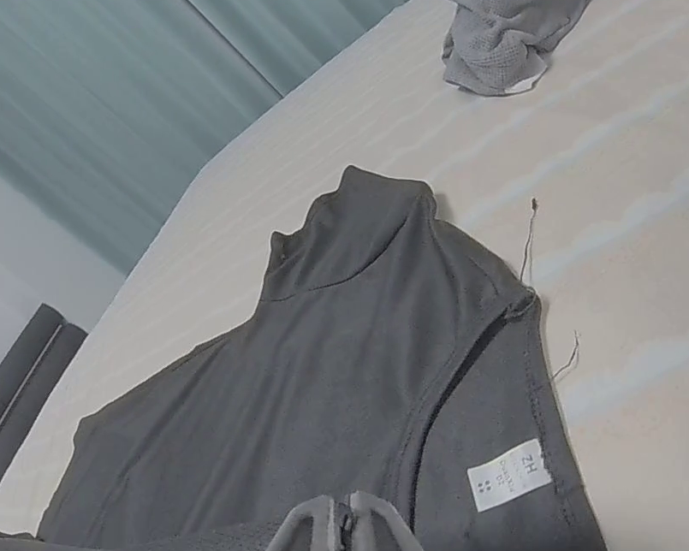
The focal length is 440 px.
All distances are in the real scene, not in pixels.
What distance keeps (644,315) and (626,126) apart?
140 mm

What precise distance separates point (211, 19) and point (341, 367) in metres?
1.624

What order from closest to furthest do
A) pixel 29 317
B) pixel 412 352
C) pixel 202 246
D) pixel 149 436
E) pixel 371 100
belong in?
pixel 412 352, pixel 149 436, pixel 371 100, pixel 202 246, pixel 29 317

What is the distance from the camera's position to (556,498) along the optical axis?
0.143 metres

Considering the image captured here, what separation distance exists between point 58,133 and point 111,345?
5.620 feet

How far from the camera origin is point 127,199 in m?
2.191

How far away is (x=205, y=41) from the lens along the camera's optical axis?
1.528 m

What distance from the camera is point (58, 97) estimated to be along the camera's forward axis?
5.758 feet

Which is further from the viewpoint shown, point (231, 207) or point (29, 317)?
point (29, 317)

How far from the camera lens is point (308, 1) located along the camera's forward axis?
4.542 feet

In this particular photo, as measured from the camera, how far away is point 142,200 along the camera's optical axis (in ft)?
7.175

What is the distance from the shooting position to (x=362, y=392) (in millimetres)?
247

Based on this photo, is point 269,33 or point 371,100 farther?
point 269,33

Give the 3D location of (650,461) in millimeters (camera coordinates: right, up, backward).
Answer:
(107, -65, -130)

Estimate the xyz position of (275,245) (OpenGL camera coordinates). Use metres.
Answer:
(-0.069, 0.029, -0.437)

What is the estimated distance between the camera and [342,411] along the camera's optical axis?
0.249m

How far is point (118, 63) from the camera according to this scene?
162.2 centimetres

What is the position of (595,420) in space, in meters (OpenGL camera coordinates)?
(0.098, -0.056, -0.155)

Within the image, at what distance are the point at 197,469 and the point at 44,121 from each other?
2.258m

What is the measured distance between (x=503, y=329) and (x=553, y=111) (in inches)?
7.58

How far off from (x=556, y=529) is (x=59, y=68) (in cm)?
226.3

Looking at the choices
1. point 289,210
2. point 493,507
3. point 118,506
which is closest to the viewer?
point 493,507
